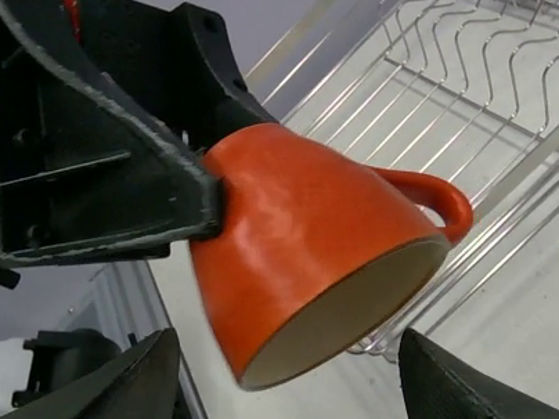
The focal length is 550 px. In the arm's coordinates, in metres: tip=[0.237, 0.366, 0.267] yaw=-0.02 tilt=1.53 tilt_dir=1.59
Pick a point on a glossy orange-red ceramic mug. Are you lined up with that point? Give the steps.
Glossy orange-red ceramic mug: pixel (327, 245)
Where the gripper would land if lowered straight down: (285, 334)
Gap right in the picture ≈ 0.030 m
Gap up in the picture ≈ -0.001 m
Picture right, in the arm's axes = (cos(yaw), sin(yaw)) = (cos(-0.02), sin(-0.02)) = (1.000, -0.020)
Picture up, in the arm's axes = (-sin(yaw), cos(yaw)) = (0.020, 1.000)
Move = gap right · picture right + gap up · picture up = 0.030 · (1.000, -0.020) + (-0.001) · (0.020, 1.000) = (0.030, -0.002) m
New position = tip + move = (0.237, 0.366) + (0.030, -0.002) = (0.267, 0.364) m
Length of the move = √(0.030² + (-0.002)²) = 0.030 m
Lined up (within 0.02 m)? 0.030 ≥ 0.02, so no
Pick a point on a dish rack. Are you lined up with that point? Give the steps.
Dish rack: pixel (511, 93)
Where the gripper would land if lowered straight down: (285, 334)
Gap right in the picture ≈ 0.067 m
Gap up in the picture ≈ 0.323 m
Picture right, in the arm's axes = (cos(yaw), sin(yaw)) = (cos(-0.02), sin(-0.02)) = (1.000, -0.020)
Picture up, in the arm's axes = (-sin(yaw), cos(yaw)) = (0.020, 1.000)
Move = gap right · picture right + gap up · picture up = 0.067 · (1.000, -0.020) + 0.323 · (0.020, 1.000) = (0.073, 0.322) m
New position = tip + move = (0.237, 0.366) + (0.073, 0.322) = (0.310, 0.688) m
Length of the move = √(0.073² + 0.322²) = 0.330 m
Lined up (within 0.02 m)? 0.330 ≥ 0.02, so no
